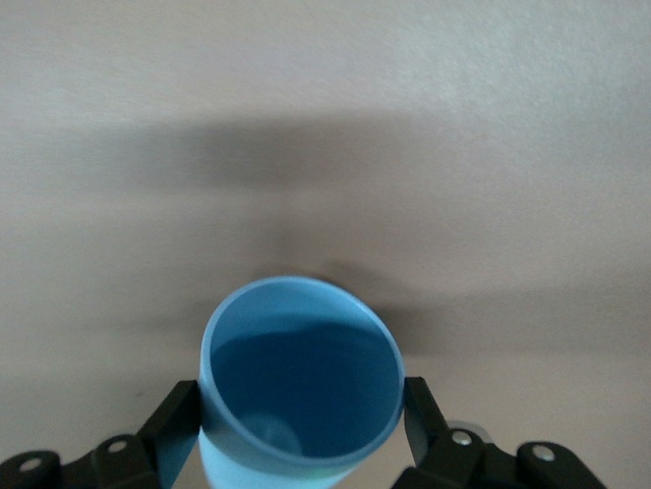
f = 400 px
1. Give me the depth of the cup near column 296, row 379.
It's roughly 200 mm from the lens.
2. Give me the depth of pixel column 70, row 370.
It's roughly 234 mm from the lens.
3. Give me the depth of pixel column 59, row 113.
It's roughly 182 mm from the lens.
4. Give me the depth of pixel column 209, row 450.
It's roughly 145 mm from the lens.
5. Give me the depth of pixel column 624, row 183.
It's roughly 163 mm from the lens.
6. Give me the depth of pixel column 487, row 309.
It's roughly 189 mm from the lens.
